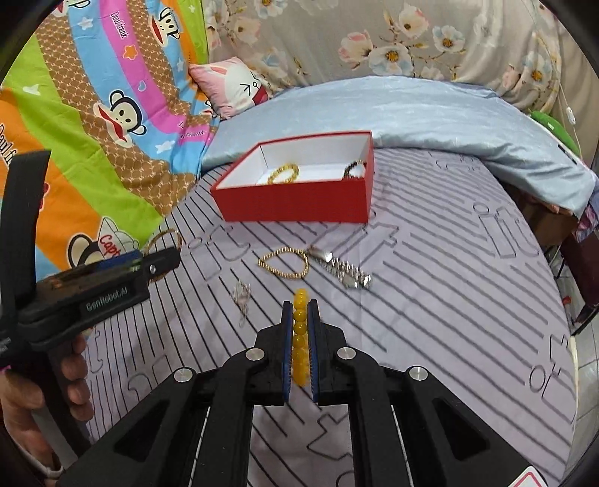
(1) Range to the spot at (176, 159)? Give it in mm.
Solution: 561
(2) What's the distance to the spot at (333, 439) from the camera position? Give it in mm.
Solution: 136
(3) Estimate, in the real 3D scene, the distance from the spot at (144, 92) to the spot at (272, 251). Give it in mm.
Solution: 729
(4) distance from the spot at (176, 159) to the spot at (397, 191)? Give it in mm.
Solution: 583
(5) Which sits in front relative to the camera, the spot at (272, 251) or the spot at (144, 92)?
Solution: spot at (272, 251)
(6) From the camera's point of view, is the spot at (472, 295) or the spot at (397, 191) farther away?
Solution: spot at (397, 191)
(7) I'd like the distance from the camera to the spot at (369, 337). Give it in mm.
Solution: 192
